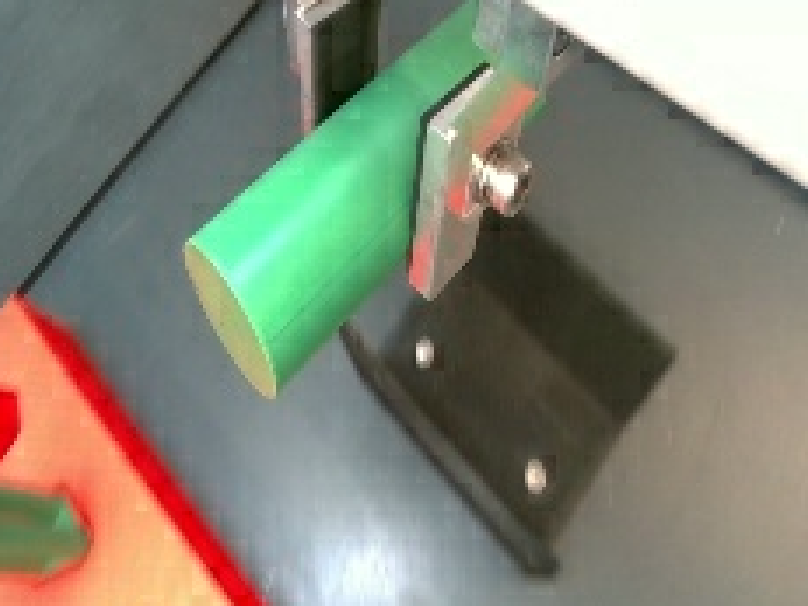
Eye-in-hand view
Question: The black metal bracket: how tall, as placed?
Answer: about 2.5 inches

